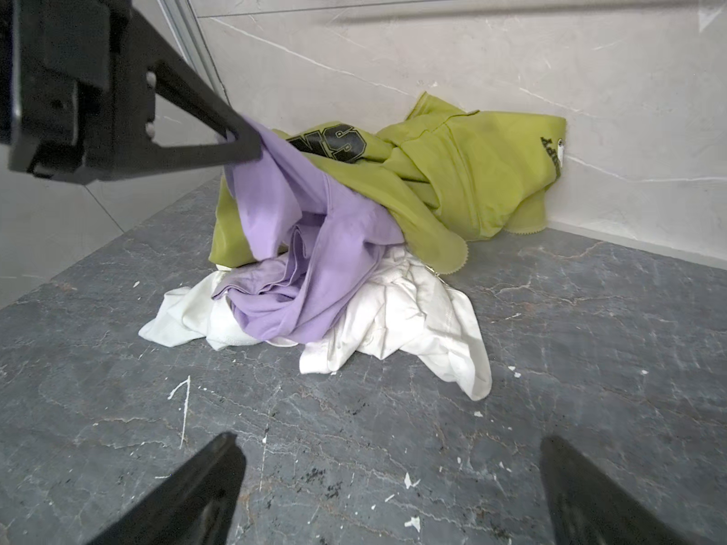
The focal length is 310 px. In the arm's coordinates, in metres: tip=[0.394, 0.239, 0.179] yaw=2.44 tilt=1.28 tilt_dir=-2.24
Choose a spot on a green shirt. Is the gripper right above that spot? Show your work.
Green shirt: at (473, 180)
Going straight down, the gripper lands at: (411, 541)
Error right in the picture: about 0.085 m
Error up in the picture: about 0.265 m
Picture right, in the arm's axes = (cos(yaw), sin(yaw)) = (cos(2.44), sin(2.44)) = (-0.764, 0.645)
Picture up, in the arm's axes = (-sin(yaw), cos(yaw)) = (-0.645, -0.764)
Move = error right * picture right + error up * picture up = 0.085 * (-0.764, 0.645) + 0.265 * (-0.645, -0.764) = (-0.236, -0.148) m
Target = tip + move = (0.394, 0.239) + (-0.236, -0.148) = (0.158, 0.091) m
Distance to move = sqrt((-0.236)^2 + (-0.148)^2) = 0.279 m
Lined up (within 0.02 m)? 0.279 >= 0.02, so no
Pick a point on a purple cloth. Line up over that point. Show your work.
Purple cloth: at (303, 264)
Going straight down, the gripper lands at: (411, 541)
Error right in the picture: about -0.084 m
Error up in the picture: about 0.170 m
Picture right, in the arm's axes = (cos(yaw), sin(yaw)) = (cos(2.44), sin(2.44)) = (-0.764, 0.645)
Picture up, in the arm's axes = (-sin(yaw), cos(yaw)) = (-0.645, -0.764)
Move = error right * picture right + error up * picture up = -0.084 * (-0.764, 0.645) + 0.170 * (-0.645, -0.764) = (-0.045, -0.184) m
Target = tip + move = (0.394, 0.239) + (-0.045, -0.184) = (0.349, 0.055) m
Distance to move = sqrt((-0.045)^2 + (-0.184)^2) = 0.189 m
Lined up before the move (within 0.02 m)? 0.189 >= 0.02, so no
